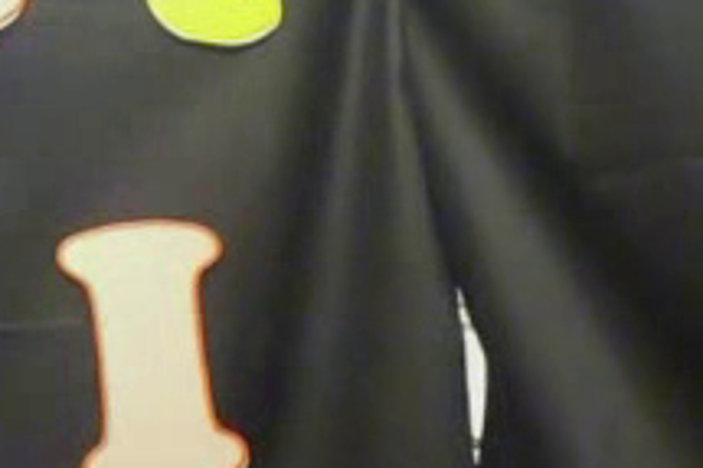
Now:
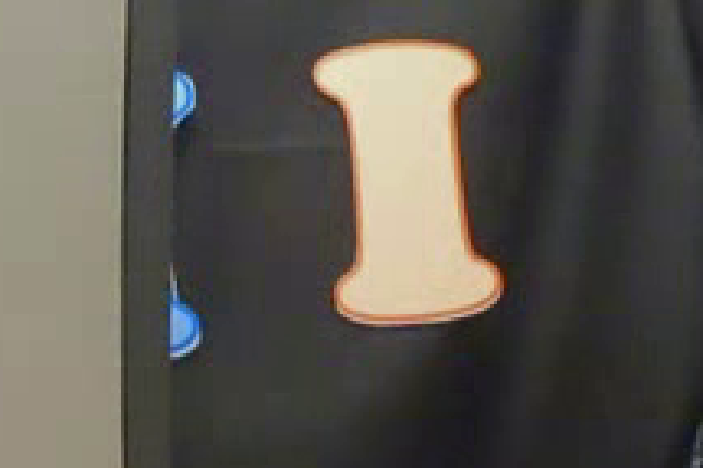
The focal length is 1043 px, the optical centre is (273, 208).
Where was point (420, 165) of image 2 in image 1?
[164, 341]
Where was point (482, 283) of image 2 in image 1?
[228, 455]
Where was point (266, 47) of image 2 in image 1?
[10, 229]
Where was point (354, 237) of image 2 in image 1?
[100, 413]
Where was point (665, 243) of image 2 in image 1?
[414, 410]
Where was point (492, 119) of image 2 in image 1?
[236, 294]
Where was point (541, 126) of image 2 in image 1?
[287, 299]
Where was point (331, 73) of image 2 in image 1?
[74, 253]
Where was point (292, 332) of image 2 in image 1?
out of view
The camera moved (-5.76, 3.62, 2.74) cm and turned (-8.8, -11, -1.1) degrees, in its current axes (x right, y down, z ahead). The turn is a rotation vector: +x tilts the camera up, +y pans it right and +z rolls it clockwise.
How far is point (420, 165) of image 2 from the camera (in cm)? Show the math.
Match in image 1: (164, 341)
Lens distortion: too large to triangulate
Estimated depth ≈ 105.3 cm
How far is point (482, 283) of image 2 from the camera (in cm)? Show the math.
Match in image 1: (228, 455)
Lens distortion: too large to triangulate
Estimated depth ≈ 106.5 cm
